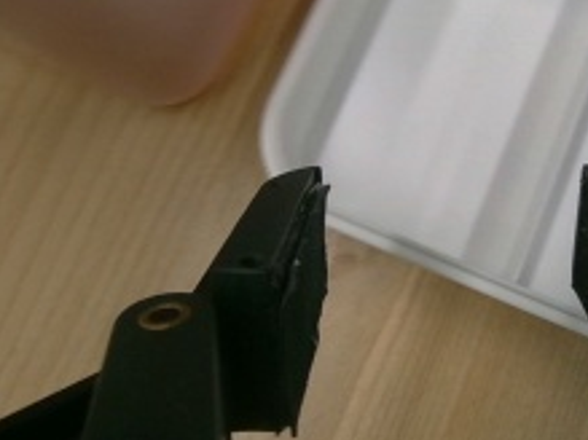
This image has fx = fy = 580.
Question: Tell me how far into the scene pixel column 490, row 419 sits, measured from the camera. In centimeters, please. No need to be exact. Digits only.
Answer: 17

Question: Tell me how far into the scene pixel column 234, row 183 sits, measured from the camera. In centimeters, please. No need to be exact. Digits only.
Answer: 19

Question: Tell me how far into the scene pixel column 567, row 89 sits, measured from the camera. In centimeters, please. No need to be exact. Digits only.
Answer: 17

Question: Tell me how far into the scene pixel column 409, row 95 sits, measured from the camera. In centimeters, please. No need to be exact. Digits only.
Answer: 18

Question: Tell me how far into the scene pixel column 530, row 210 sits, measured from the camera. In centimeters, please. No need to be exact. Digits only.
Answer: 17

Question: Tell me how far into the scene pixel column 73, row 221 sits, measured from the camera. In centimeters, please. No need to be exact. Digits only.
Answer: 20

